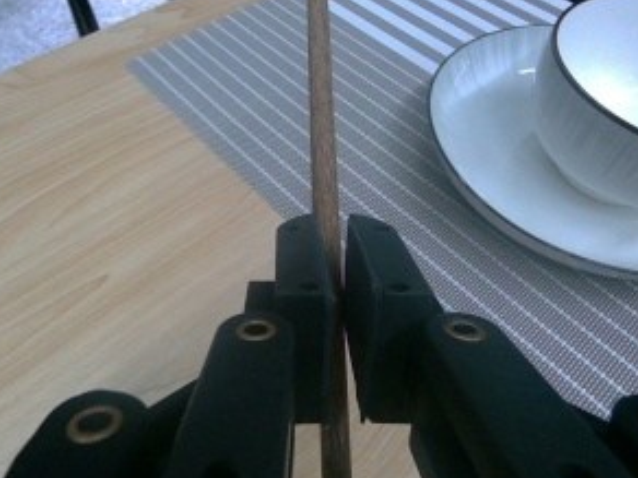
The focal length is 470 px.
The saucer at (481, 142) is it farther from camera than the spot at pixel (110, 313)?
yep

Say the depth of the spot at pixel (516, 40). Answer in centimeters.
Measured from the camera, the spot at pixel (516, 40) is 29.7 cm away.

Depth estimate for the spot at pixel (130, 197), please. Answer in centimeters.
The range from the camera to the spot at pixel (130, 197) is 25.0 cm.

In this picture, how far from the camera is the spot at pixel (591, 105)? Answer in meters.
The spot at pixel (591, 105) appears at a camera distance of 0.195 m.

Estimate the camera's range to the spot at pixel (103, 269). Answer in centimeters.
The camera is separated from the spot at pixel (103, 269) by 22.5 cm.

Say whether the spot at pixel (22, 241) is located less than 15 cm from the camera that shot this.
nope

